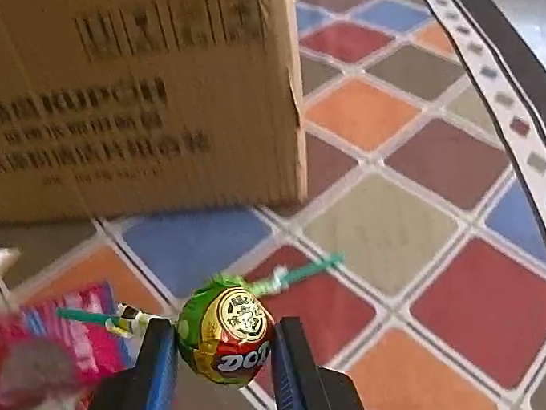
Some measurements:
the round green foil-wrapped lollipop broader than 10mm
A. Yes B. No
A

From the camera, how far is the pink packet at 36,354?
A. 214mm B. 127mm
A

